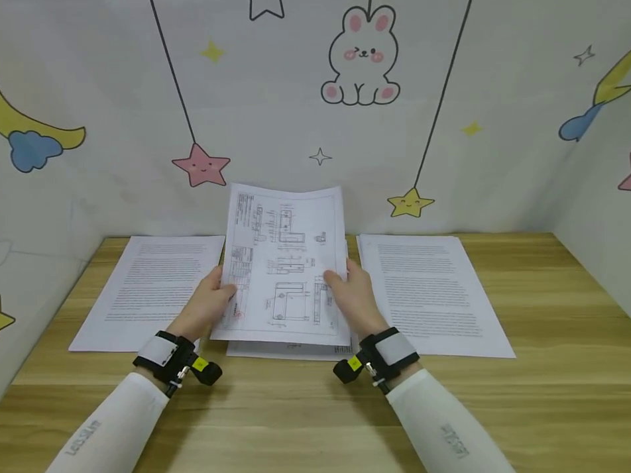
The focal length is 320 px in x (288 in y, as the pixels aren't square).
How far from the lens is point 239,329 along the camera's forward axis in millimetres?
488

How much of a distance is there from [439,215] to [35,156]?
77.5 centimetres

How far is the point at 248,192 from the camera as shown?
574mm

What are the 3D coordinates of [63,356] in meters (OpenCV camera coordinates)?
(-0.408, 0.218, 0.491)

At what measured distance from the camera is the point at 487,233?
756 millimetres

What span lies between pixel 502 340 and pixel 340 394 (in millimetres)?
283

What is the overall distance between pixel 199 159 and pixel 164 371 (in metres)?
0.388

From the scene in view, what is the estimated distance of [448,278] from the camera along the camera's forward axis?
0.657m

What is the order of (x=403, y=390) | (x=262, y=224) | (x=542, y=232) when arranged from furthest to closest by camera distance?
(x=542, y=232), (x=262, y=224), (x=403, y=390)

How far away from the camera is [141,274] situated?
626mm

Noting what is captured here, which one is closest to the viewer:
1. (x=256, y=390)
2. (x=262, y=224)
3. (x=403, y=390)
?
(x=403, y=390)

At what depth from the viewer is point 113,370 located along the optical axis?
0.494m

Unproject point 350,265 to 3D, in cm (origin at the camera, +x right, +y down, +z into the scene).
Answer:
(5.5, 5.1, 52.8)

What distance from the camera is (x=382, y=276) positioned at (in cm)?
65.2

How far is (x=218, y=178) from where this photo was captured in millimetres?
603

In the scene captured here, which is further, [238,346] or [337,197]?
[337,197]

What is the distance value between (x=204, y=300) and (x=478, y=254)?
55.4 cm

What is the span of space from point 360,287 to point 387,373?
0.128 meters

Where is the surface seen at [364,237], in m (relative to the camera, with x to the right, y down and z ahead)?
(0.108, 0.002, 0.735)

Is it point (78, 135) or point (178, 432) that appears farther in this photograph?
point (78, 135)

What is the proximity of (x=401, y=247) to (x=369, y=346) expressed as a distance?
1.092 feet

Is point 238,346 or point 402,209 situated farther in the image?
point 402,209

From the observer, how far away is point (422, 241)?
28.56 inches
